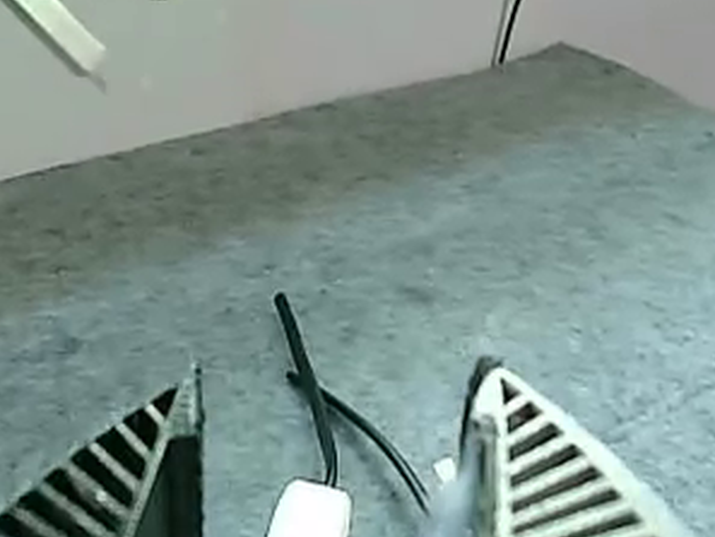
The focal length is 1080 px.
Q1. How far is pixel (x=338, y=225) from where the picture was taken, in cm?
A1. about 52.3 cm

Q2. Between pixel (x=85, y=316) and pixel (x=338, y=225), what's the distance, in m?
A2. about 0.142 m

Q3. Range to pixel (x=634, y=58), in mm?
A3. about 876 mm

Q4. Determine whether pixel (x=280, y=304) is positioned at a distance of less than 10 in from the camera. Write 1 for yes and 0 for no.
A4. 0

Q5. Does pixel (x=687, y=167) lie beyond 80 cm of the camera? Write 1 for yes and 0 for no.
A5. 0

